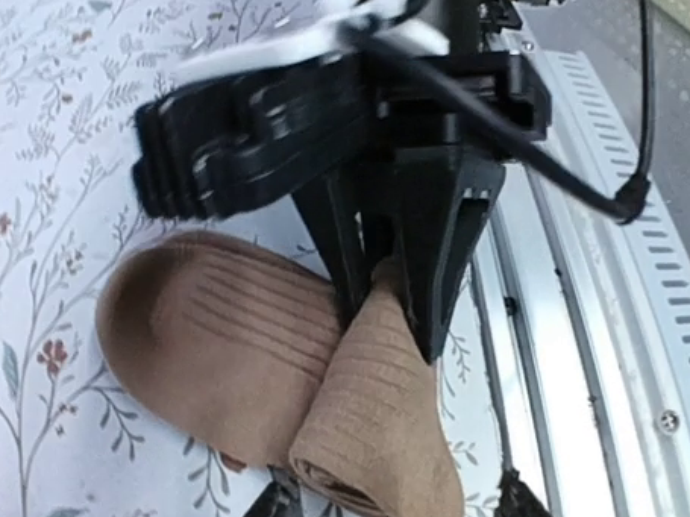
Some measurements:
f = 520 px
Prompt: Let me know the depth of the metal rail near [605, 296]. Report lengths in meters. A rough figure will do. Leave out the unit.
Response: 0.22

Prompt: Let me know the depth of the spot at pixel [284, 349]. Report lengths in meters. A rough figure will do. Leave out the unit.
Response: 0.19

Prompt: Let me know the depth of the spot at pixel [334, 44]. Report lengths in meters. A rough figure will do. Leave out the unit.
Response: 0.10

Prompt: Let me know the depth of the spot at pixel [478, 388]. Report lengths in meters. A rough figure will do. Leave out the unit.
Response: 0.20

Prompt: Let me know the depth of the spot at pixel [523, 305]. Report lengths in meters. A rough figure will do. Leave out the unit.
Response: 0.22

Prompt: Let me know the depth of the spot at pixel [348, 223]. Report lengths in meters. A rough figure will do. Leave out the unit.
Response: 0.17

